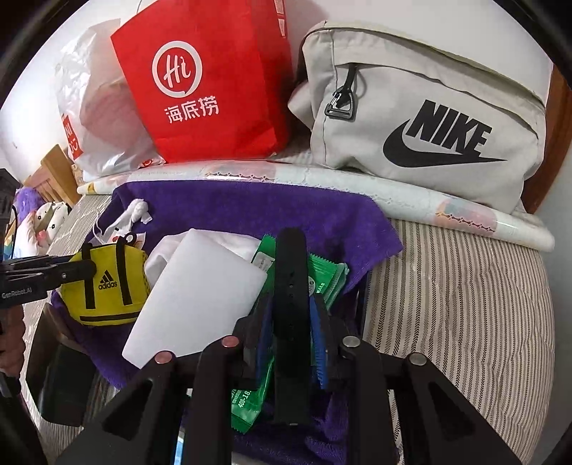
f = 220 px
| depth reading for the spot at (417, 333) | 14.5cm |
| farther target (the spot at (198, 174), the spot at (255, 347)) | The spot at (198, 174) |
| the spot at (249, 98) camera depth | 21.4cm |
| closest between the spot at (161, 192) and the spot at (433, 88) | The spot at (433, 88) |
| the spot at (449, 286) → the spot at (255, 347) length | 18.2cm |
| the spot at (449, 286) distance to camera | 16.2cm |
